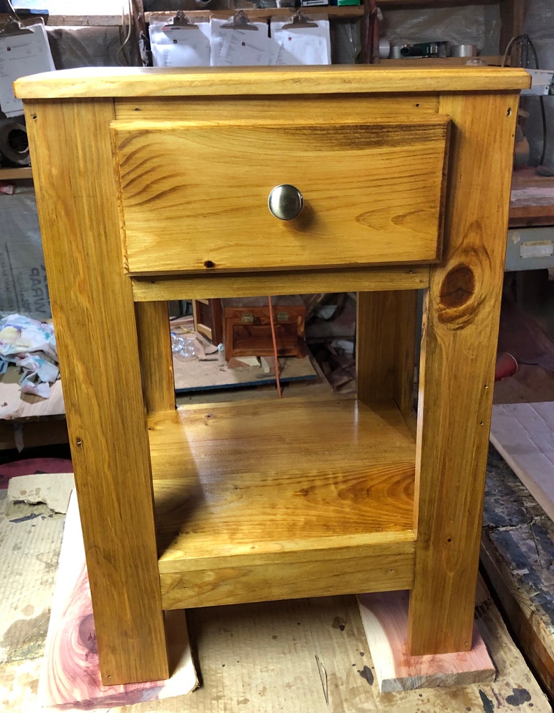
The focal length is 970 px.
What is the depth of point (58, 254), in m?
0.906
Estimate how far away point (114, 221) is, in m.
0.900
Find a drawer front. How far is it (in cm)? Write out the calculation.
Position in the image: (240, 175)
Edges: (120, 198), (442, 190)
Size in the image = sqrt((442 - 120)**2 + (198 - 190)**2) = 322 px
Real size ~ 29.6 cm
Distance = focal length * real size / size in the image = 970 * 29.6 / 322 = 89.2 cm
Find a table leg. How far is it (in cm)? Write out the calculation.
Position in the image: (98, 381)
Edges: (64, 103), (137, 677)
Size in the image = sqrt((137 - 64)**2 + (677 - 103)**2) = 579 px
Real size ~ 56.4 cm
Distance = focal length * real size / size in the image = 970 * 56.4 / 579 = 94.5 cm
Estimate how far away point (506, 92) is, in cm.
89.5
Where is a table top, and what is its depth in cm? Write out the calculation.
Position in the image: (264, 82)
Edges: (14, 86), (527, 78)
Size in the image = sqrt((527 - 14)**2 + (86 - 78)**2) = 513 px
Real size ~ 46.1 cm
Distance = focal length * real size / size in the image = 970 * 46.1 / 513 = 87.2 cm
